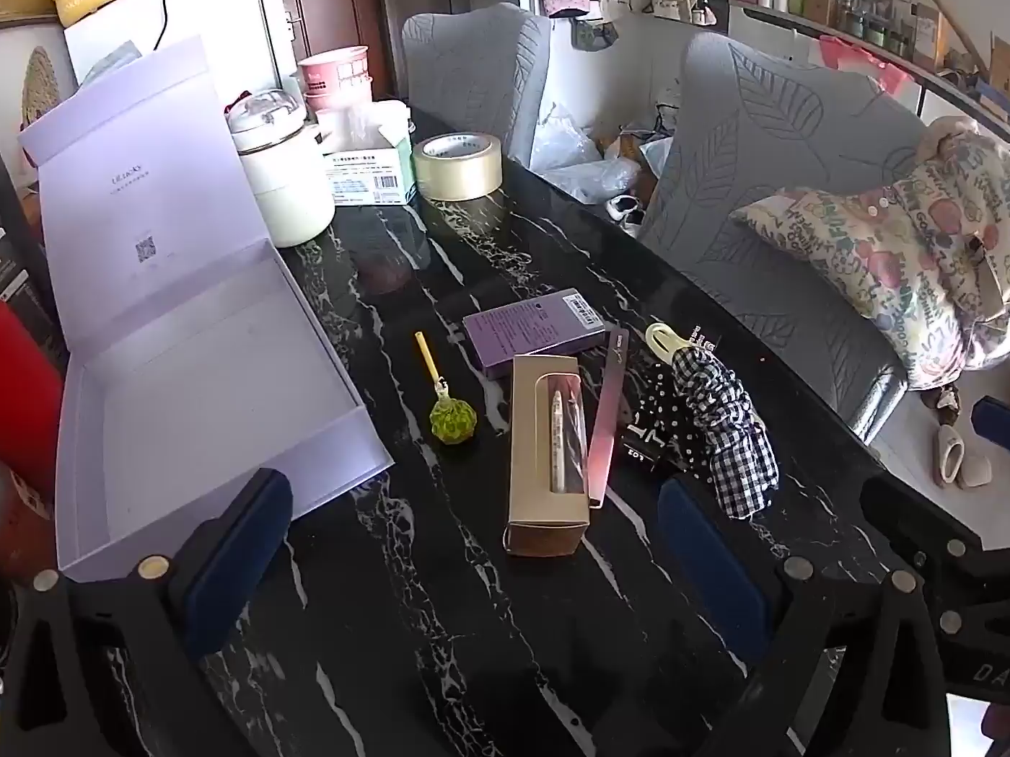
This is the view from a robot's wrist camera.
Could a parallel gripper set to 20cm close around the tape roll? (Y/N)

Y

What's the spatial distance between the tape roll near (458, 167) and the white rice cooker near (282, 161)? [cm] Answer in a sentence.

The distance separating the tape roll near (458, 167) and the white rice cooker near (282, 161) is roughly 18.6cm.

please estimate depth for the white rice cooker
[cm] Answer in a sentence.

Along the camera's viewing axis, the white rice cooker is 37.0cm out.

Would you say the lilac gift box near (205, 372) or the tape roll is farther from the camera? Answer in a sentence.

For the lilac gift box near (205, 372) versus the tape roll, the deeper object is the tape roll.

